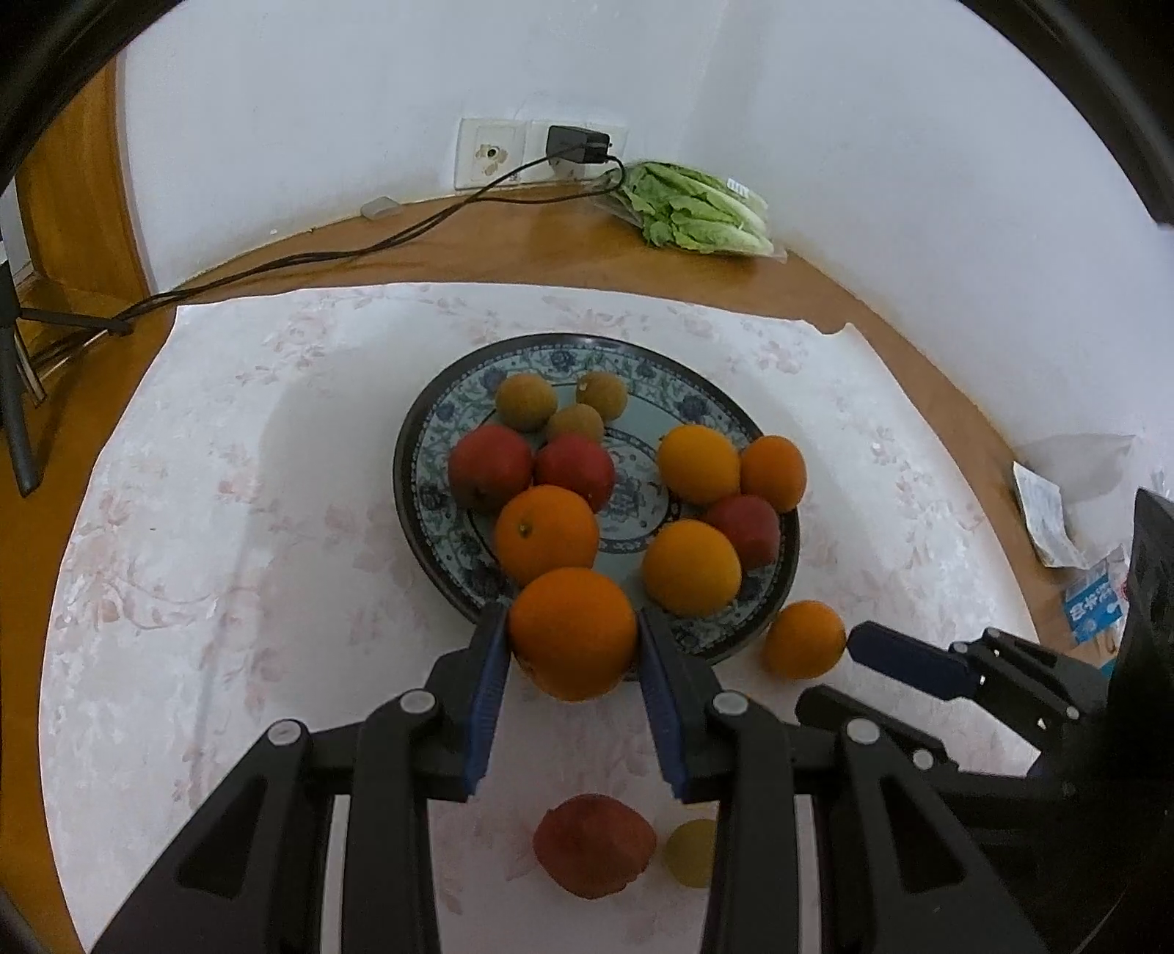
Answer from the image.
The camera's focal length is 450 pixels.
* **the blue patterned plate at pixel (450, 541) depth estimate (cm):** 15.6
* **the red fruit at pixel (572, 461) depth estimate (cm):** 16.3
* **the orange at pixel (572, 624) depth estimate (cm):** 10.3
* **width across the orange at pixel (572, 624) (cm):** 3.1
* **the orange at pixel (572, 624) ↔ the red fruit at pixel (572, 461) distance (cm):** 7.4
